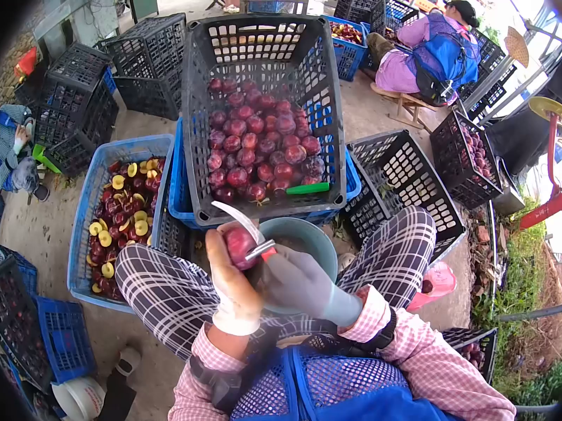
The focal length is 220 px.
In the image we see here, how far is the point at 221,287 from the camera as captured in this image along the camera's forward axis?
0.24 metres

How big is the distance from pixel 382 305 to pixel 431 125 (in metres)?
1.58

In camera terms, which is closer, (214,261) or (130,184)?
(214,261)

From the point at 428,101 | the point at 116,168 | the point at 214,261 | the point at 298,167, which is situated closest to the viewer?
the point at 214,261

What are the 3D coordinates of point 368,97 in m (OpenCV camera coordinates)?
(0.565, -0.750, 1.193)

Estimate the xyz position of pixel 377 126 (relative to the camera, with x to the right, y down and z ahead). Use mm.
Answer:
(549, -485, 1084)

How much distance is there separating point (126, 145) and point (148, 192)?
19.4cm

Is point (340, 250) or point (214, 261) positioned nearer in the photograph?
point (214, 261)

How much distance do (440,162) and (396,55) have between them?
710mm

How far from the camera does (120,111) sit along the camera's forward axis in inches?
37.37

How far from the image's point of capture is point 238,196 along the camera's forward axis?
55.7 cm

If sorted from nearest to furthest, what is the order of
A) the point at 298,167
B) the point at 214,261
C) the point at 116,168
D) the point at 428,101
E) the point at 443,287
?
1. the point at 214,261
2. the point at 298,167
3. the point at 116,168
4. the point at 443,287
5. the point at 428,101

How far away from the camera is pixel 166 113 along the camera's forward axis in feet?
3.01

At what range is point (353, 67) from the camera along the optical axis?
1.14 meters

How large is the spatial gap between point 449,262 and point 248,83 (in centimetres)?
120.0

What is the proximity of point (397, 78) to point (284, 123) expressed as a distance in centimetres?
94.3

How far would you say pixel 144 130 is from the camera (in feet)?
3.02

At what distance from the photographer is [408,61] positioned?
0.85 meters

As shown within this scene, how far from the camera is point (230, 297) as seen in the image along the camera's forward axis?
24.2 cm

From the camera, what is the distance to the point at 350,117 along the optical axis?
3.648 feet

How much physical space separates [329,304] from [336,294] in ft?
0.13

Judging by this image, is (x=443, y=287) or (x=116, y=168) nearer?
(x=116, y=168)

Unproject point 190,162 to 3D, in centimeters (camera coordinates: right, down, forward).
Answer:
(-18.6, -9.7, 40.7)
